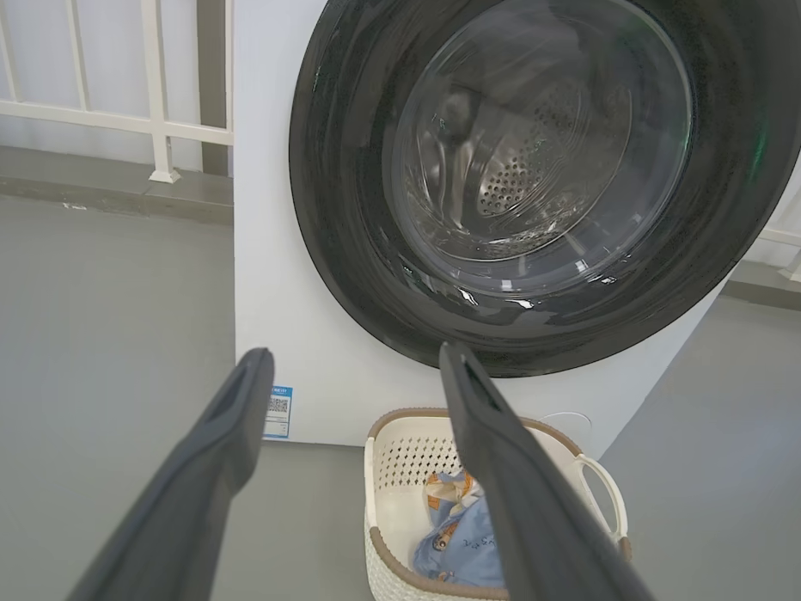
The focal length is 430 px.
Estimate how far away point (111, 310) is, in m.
0.824
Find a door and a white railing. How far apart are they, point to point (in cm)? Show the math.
Door: pixel (335, 154), depth: about 37.9 cm
White railing: pixel (77, 111), depth: about 112.4 cm
Offset across the image: about 82.7 cm
Depth offset = 112.4 - 37.9 = 74.5 cm
Straight-line distance = sqrt(offset across the image^2 + depth offset^2) = sqrt(82.7^2 + 74.5^2) = 111.3 cm
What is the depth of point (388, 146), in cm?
40.4
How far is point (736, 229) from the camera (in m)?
0.417
